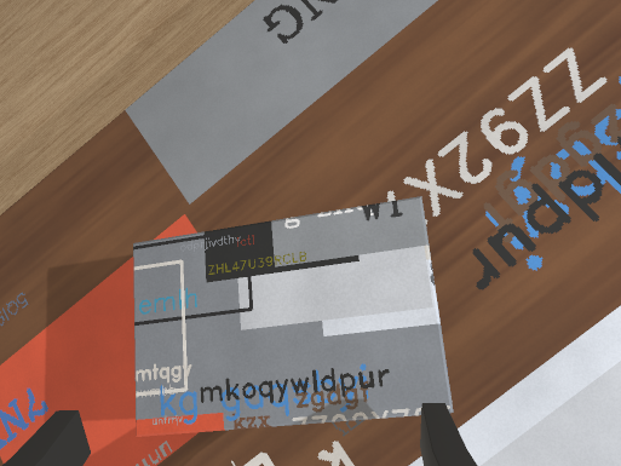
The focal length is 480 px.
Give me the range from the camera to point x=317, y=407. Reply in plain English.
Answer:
It's roughly 0.149 meters from the lens.
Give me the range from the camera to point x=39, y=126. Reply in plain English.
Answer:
It's roughly 1.228 meters from the lens.
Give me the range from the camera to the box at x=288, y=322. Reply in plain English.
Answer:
It's roughly 0.157 meters from the lens.
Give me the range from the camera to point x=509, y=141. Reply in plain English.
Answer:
It's roughly 0.199 meters from the lens.
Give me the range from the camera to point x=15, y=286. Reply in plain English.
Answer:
It's roughly 0.250 meters from the lens.
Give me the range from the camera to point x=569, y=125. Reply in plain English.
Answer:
It's roughly 0.194 meters from the lens.
